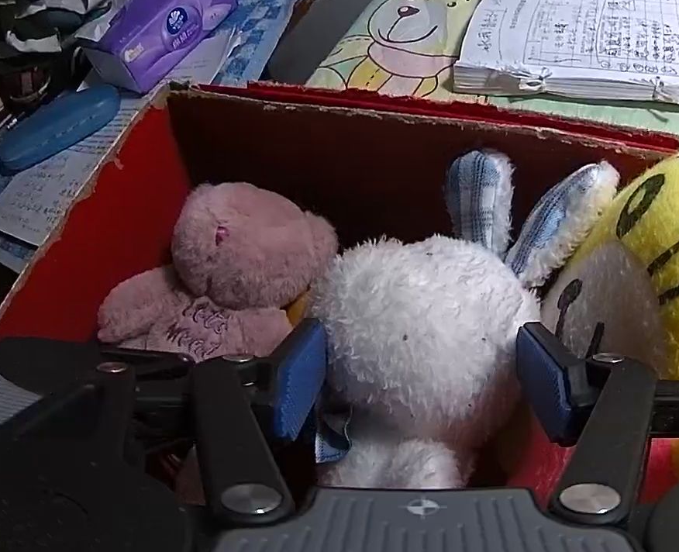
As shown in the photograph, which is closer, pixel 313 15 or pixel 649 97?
pixel 649 97

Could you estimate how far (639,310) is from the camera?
0.123m

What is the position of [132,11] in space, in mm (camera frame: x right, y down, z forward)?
(-220, -259, 521)

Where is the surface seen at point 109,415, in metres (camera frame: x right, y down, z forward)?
(-0.034, 0.021, 0.079)

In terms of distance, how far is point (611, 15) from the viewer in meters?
0.367

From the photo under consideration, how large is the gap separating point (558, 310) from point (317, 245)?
0.394ft

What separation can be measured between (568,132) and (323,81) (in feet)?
0.977

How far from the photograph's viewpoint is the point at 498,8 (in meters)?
0.404

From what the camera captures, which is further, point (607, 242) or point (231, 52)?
point (231, 52)

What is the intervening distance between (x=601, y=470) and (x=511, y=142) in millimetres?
155

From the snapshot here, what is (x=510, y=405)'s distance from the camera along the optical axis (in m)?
0.140

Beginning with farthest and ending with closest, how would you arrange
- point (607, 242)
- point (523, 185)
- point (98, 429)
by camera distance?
point (523, 185) → point (607, 242) → point (98, 429)

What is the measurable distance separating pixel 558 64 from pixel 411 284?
0.903ft

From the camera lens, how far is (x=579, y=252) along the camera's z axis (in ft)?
0.531

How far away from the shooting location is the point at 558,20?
0.374 metres

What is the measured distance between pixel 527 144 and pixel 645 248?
0.080 m

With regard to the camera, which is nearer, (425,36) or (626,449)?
(626,449)

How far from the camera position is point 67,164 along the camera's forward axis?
0.518m

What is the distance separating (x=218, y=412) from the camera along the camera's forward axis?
3.29 inches

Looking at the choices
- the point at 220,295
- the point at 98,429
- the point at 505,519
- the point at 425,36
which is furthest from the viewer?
the point at 425,36

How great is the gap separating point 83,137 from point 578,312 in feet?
1.739

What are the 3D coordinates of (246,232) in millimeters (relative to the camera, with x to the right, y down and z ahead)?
(-37, -16, 229)

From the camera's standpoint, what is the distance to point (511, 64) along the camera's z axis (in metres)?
0.361
